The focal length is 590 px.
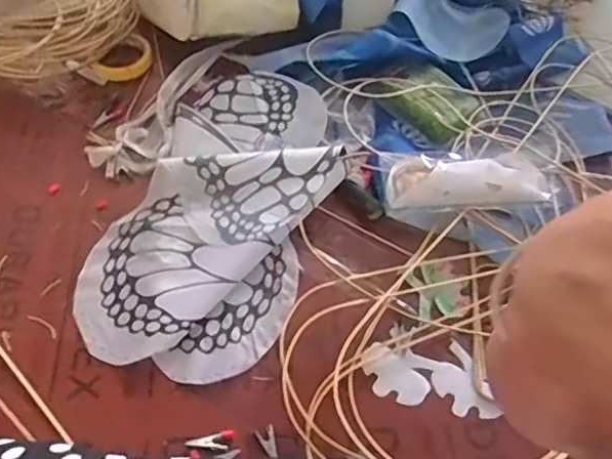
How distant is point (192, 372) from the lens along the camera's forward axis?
2.068ft

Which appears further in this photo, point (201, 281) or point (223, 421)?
point (201, 281)

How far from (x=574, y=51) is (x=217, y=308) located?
0.655m

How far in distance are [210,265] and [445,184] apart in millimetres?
297

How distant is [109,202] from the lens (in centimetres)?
76.1

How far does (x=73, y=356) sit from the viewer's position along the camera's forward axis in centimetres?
64.4

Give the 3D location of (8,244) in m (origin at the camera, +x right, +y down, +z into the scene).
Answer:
(-0.362, 0.018, 0.719)

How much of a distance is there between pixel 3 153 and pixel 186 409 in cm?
44.9

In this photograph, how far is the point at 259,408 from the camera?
24.40 inches

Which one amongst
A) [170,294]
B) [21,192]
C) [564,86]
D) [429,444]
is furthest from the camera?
[564,86]

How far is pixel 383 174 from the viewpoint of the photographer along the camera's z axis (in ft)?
2.531

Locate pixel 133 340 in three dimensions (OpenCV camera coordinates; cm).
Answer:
(-18.8, 12.1, 64.7)

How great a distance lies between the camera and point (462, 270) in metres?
0.724

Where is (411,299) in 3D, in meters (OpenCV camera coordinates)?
(0.122, 0.081, 0.690)

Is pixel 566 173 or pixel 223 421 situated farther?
pixel 566 173

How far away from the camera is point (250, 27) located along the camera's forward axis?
2.939 ft

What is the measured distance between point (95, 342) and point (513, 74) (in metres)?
0.685

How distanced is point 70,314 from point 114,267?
0.072 meters

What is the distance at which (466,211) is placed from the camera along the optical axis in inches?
28.78

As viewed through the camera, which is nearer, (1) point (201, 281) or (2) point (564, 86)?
(1) point (201, 281)

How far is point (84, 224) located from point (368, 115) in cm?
40.8

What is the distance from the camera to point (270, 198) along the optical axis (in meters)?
0.735

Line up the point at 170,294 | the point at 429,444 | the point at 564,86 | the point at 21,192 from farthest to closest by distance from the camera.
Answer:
the point at 564,86 → the point at 21,192 → the point at 170,294 → the point at 429,444
